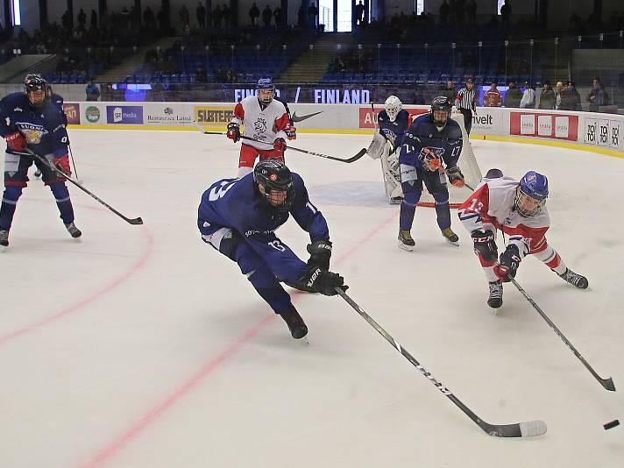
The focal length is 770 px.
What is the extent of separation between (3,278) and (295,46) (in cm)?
1693

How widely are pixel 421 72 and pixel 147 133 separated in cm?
627

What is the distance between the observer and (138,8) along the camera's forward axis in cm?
2723

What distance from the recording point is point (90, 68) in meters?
21.4

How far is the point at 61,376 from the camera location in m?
3.68

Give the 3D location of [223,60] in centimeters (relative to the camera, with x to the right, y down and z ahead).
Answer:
(-234, -456, 2036)

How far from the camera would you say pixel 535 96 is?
14802 mm

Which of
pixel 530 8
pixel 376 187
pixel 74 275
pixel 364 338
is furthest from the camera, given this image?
pixel 530 8

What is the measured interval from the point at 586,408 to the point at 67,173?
4.55 metres

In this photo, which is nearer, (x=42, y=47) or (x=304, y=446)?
(x=304, y=446)

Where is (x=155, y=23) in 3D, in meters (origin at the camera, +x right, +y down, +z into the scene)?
(-5.37, -7.24, 26.54)

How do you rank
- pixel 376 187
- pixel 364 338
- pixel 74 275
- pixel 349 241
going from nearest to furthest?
1. pixel 364 338
2. pixel 74 275
3. pixel 349 241
4. pixel 376 187

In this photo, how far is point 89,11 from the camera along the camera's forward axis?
28.0 meters

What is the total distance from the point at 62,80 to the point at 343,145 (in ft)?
34.9

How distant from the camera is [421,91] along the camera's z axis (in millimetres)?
16158

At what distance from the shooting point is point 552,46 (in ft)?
50.8

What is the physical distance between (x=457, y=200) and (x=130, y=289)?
156 inches

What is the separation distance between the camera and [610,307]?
15.3 ft

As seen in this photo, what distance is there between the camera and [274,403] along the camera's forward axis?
11.1ft

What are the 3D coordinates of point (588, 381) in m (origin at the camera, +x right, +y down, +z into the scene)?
(1.28, 0.69, 3.56)

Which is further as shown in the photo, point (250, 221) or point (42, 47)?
point (42, 47)

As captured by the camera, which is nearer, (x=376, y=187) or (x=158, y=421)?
(x=158, y=421)

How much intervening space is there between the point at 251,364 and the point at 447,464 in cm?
128
